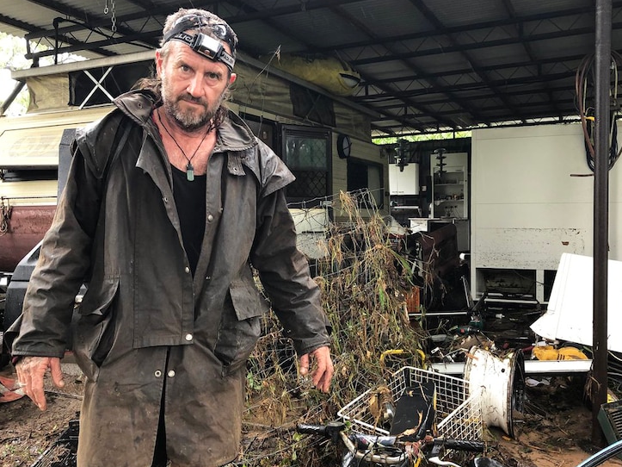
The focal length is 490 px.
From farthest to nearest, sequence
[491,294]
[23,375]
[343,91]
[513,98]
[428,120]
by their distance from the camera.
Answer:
[428,120], [513,98], [343,91], [491,294], [23,375]

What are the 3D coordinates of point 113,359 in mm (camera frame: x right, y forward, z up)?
(-614, 1564, -394)

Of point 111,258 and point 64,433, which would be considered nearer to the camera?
point 111,258

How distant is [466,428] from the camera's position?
8.77 feet

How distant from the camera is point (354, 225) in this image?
368cm

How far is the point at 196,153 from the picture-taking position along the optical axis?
1.77 meters

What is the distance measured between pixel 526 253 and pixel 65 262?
5713mm

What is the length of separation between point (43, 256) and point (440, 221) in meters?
7.53

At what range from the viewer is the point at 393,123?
606 inches

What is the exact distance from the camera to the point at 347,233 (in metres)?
3.65

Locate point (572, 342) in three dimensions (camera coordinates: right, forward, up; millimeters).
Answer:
(2202, 4074, -916)

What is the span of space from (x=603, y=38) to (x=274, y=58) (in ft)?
16.9

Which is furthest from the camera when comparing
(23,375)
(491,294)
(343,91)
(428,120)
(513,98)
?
(428,120)

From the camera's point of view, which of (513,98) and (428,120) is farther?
(428,120)

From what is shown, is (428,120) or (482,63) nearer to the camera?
(482,63)

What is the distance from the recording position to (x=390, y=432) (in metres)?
2.18

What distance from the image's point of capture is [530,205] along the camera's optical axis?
6.10 meters

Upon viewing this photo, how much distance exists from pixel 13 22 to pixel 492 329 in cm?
766

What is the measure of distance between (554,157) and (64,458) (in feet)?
19.0

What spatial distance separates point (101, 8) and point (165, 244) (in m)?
6.42

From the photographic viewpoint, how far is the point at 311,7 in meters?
6.42

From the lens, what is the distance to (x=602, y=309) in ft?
10.0

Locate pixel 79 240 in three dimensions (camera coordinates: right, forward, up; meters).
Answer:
(-0.74, 1.61, -0.02)
